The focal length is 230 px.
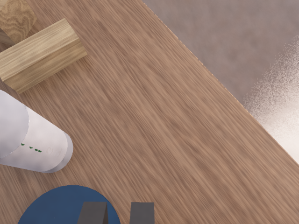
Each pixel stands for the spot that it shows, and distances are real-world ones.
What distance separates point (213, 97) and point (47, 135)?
16.1cm

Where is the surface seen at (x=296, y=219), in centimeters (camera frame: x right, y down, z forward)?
(12.6, 9.2, 20.0)

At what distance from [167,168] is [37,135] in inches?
4.57

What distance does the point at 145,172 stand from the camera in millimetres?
219

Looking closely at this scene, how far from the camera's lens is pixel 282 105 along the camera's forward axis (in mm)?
529

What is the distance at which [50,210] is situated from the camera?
208mm

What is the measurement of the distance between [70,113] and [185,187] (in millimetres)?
136

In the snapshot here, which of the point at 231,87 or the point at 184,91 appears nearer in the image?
the point at 184,91

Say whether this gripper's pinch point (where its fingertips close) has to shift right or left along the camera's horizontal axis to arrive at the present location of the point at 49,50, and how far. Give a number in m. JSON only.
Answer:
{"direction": "left", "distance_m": 0.088}

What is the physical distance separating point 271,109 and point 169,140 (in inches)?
17.53

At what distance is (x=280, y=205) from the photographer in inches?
8.05

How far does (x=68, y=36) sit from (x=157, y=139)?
0.138m

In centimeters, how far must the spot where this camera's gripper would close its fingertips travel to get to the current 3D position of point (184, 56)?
20.1

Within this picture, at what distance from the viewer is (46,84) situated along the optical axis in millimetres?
255

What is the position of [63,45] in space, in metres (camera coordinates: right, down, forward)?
(-0.087, -0.067, 0.236)

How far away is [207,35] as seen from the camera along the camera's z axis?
618mm

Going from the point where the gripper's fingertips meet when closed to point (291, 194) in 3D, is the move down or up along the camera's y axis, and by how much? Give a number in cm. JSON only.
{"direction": "down", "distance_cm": 3.3}

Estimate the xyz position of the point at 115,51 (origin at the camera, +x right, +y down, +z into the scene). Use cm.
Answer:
(-3.9, -6.9, 26.6)

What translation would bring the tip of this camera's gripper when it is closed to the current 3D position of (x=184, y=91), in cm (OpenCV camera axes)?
(4.8, -6.2, 15.2)

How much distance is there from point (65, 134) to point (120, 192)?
0.075m

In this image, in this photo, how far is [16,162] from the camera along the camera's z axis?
16.1 cm

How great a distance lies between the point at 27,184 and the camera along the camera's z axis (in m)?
0.220

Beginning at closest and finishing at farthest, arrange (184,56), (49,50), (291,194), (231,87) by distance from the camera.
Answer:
(291,194) < (49,50) < (184,56) < (231,87)

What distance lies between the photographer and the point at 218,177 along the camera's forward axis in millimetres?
215

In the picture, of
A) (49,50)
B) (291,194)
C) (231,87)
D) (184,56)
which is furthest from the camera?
(231,87)
